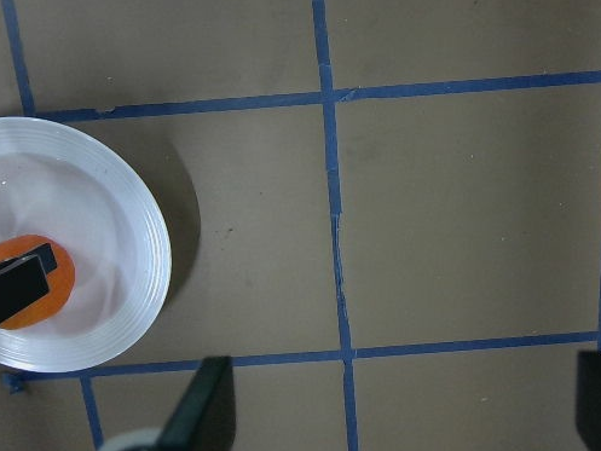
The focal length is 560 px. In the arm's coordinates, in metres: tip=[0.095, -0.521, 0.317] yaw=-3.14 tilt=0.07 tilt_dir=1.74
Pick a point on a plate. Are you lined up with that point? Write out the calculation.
Plate: at (44, 178)
Spot straight below the gripper: (369, 163)
Offset right in the image: about -0.267 m
Offset up in the image: about -0.004 m
Image right, in the arm's axes = (cos(yaw), sin(yaw)) = (cos(-3.14), sin(-3.14)) = (-1.000, -0.002)
Image up, in the arm's axes = (-sin(yaw), cos(yaw)) = (0.002, -1.000)
Move = offset right * image right + offset up * image up = -0.267 * (-1.000, -0.002) + (-0.004) * (0.002, -1.000) = (0.267, 0.005) m
Target = tip + move = (0.095, -0.521) + (0.267, 0.005) = (0.362, -0.516) m
Length of the move = sqrt(0.267^2 + 0.005^2) = 0.267 m
Lined up (within 0.02 m)? 0.267 >= 0.02, so no
